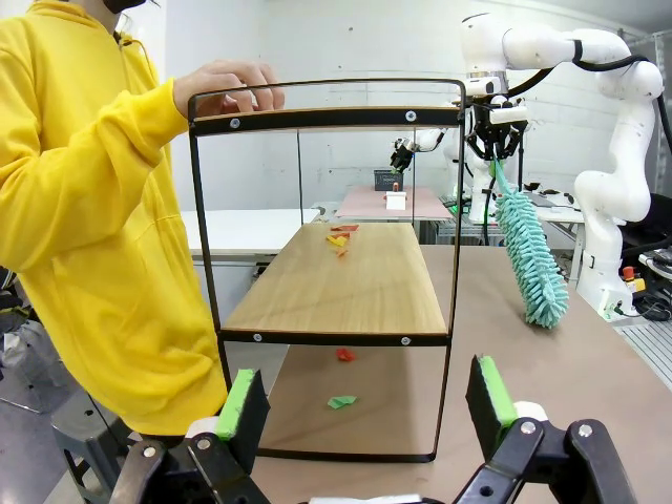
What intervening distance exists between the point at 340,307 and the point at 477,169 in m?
1.789

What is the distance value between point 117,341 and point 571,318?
75.7 cm

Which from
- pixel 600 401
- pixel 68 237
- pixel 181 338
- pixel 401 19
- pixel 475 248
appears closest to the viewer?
pixel 68 237

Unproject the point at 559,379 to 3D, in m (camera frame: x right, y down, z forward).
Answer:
(0.310, 0.156, 0.470)

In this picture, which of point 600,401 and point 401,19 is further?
point 401,19

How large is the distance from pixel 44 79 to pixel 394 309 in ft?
1.554

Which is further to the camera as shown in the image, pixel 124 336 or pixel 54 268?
pixel 124 336

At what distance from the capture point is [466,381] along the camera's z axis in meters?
0.491

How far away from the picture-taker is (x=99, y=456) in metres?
0.654

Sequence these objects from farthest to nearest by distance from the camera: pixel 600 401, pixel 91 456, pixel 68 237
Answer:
pixel 91 456
pixel 600 401
pixel 68 237

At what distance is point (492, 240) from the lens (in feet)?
6.588

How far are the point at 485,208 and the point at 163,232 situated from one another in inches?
66.82

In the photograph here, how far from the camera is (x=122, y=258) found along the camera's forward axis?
41.3 centimetres

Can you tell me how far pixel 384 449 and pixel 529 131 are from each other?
3494mm

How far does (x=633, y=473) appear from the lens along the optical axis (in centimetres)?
28.6

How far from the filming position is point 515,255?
0.670 metres

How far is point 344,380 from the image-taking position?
0.511 metres

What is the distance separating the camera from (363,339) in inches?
12.36

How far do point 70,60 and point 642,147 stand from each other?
1169 mm

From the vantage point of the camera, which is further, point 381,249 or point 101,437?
point 101,437

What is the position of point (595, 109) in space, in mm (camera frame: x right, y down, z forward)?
(2463, -1580, 2892)

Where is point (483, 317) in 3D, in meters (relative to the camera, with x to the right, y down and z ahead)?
(0.256, 0.085, 0.660)

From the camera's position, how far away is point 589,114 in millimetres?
2922
